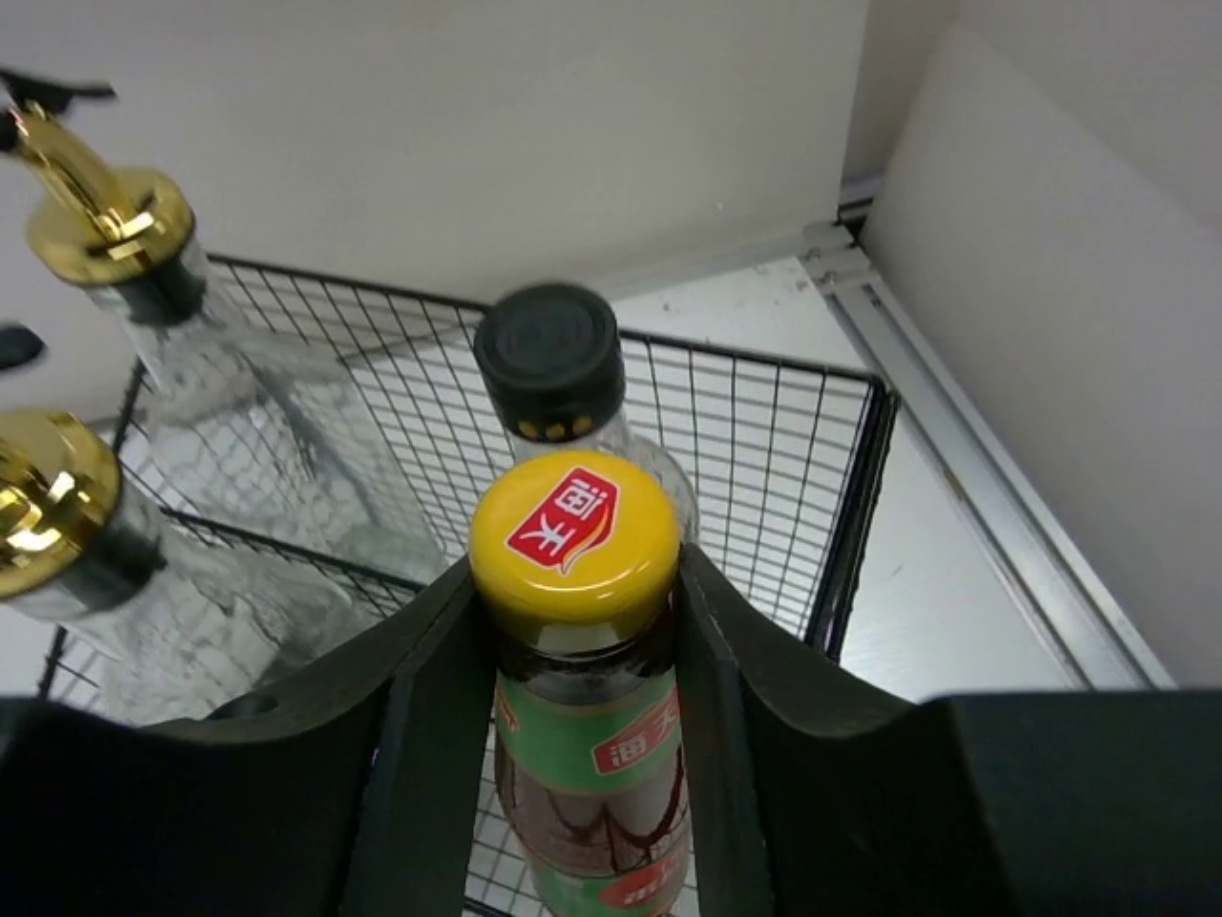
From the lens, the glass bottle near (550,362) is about 15.6 cm away.
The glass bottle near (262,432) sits 23.0 cm from the camera.
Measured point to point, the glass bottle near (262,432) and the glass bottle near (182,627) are 8.3 cm apart.
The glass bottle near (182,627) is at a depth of 16.2 cm.
